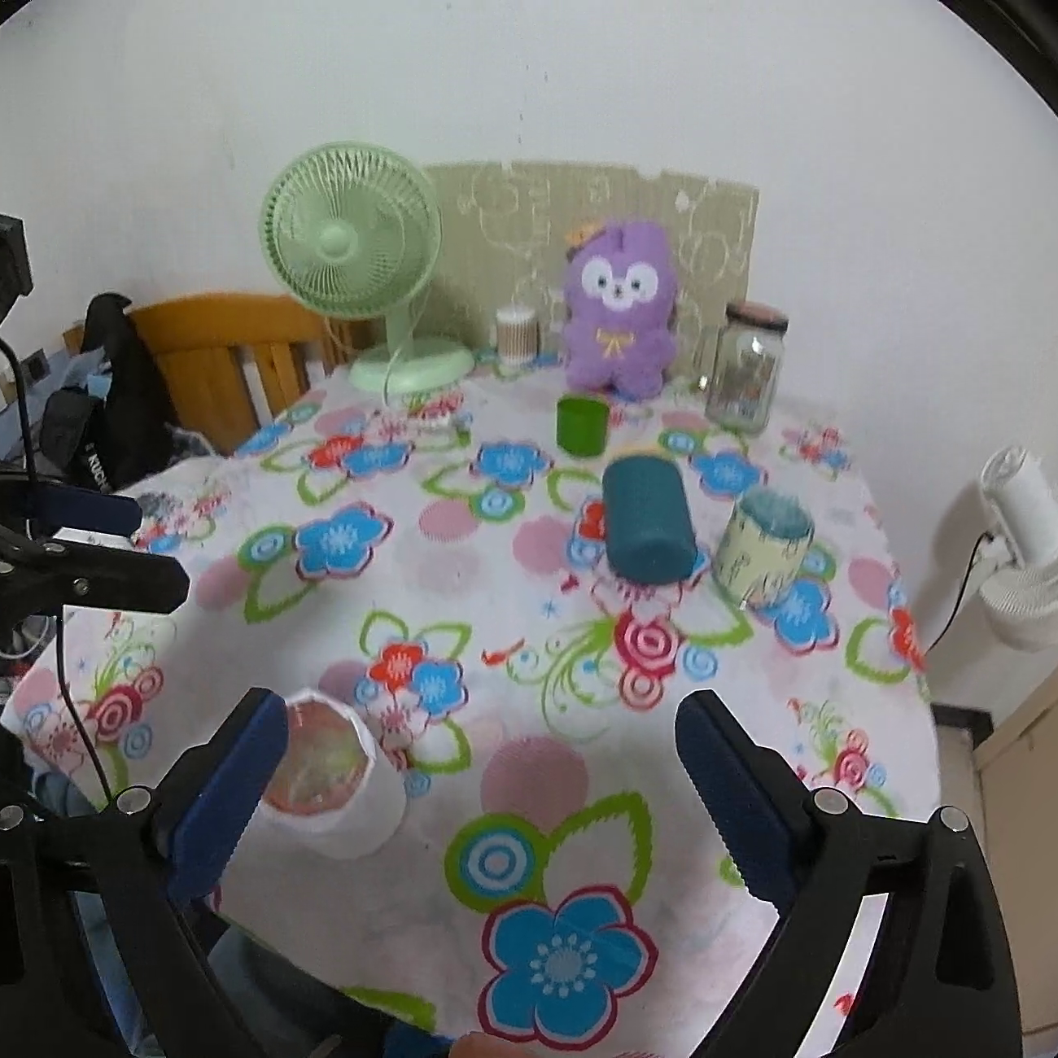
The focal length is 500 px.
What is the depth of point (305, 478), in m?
0.482
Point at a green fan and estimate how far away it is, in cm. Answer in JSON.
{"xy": [351, 233], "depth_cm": 43.0}
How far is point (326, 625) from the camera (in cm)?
34.4
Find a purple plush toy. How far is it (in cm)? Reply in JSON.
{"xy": [622, 284], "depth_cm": 50.6}
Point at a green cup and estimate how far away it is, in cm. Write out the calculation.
Position in the image: (581, 417)
Edges: (557, 424), (608, 428)
Size in pixels = √((608 - 557)² + (428 - 424)²) = 51 px
Actual size ≈ 5.0 cm
Distance from the camera = focal length × actual size / size in pixels = 500 × 5.0 / 51 = 49.0 cm
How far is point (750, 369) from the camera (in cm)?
45.8
